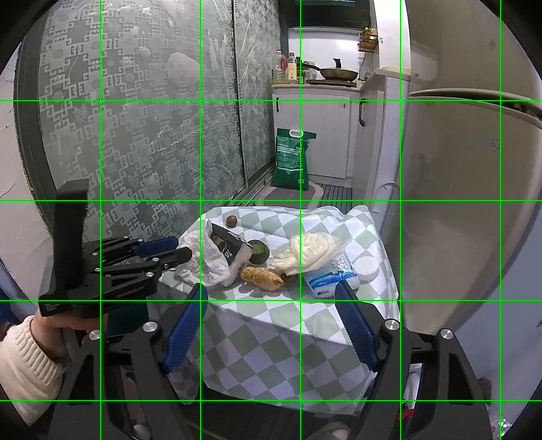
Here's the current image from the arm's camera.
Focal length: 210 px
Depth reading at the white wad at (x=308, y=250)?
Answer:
Looks like 217 mm.
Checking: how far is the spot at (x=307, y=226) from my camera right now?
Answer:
Its depth is about 305 mm.
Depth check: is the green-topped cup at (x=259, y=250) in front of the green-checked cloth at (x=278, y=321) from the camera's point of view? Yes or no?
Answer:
No.
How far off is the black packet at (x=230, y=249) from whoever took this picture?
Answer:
Its depth is about 222 mm.
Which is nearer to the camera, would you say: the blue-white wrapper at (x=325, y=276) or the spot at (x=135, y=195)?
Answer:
It looks like the blue-white wrapper at (x=325, y=276) is nearer.
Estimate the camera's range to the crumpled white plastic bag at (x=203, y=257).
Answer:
Roughly 224 mm.
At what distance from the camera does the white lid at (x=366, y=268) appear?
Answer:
Close to 214 mm.
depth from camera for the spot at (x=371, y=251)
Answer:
244 mm, roughly.
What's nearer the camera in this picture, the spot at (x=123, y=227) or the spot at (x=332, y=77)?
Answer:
Should be the spot at (x=123, y=227).
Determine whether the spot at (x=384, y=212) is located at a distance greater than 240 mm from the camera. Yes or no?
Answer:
Yes.
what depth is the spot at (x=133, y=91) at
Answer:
380 mm or so.
